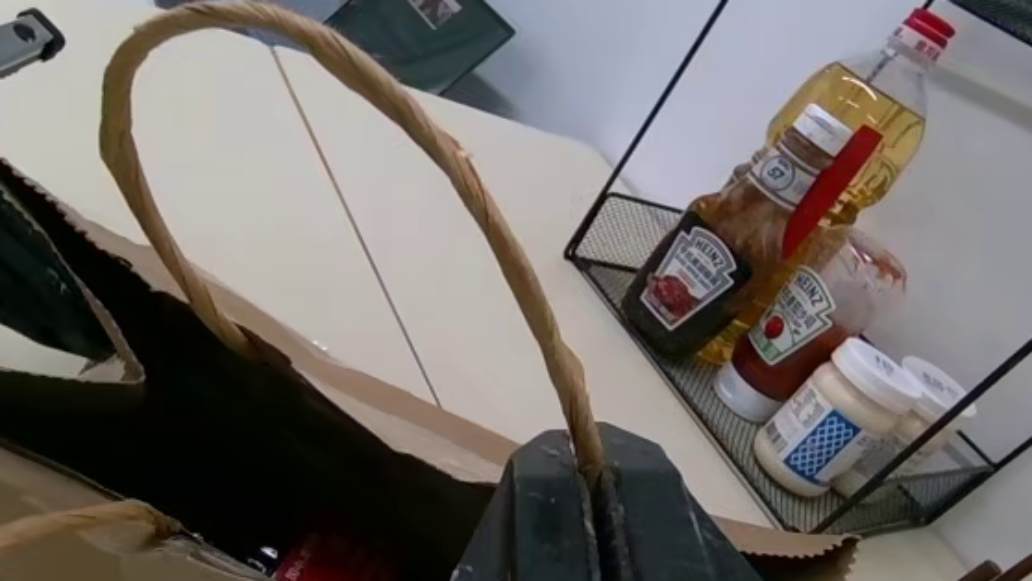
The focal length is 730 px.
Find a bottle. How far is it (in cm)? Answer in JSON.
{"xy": [722, 254], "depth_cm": 48.8}
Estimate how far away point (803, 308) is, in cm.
48.0
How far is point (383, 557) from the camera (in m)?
0.229
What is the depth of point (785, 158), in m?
0.456
